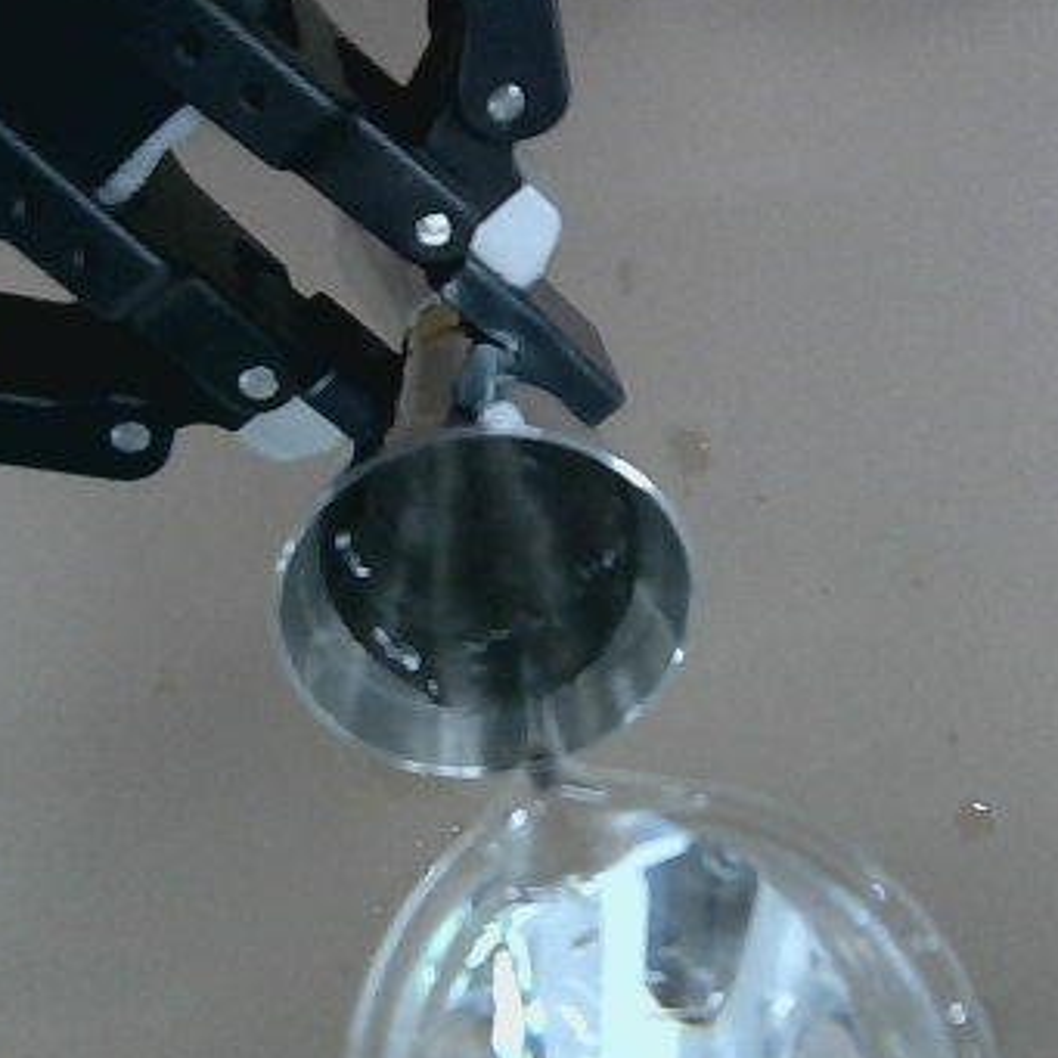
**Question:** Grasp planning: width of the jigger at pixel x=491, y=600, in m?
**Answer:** Roughly 0.047 metres.

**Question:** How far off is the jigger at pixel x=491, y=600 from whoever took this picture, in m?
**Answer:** Roughly 0.173 metres.

